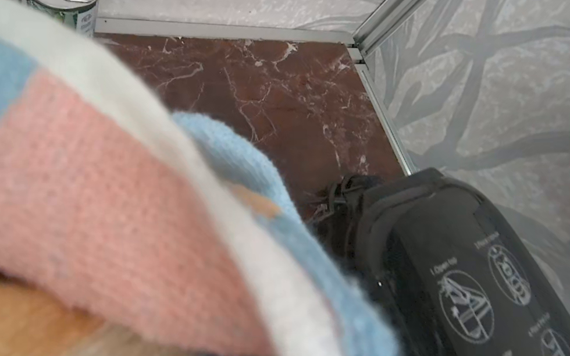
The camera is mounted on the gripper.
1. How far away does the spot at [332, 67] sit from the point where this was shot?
0.570 m
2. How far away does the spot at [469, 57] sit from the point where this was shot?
0.572 m
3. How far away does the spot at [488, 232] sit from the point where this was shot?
0.183 m
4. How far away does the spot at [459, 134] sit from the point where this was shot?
0.600 m
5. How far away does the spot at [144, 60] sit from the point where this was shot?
0.401 m
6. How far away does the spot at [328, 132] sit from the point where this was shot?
0.514 m
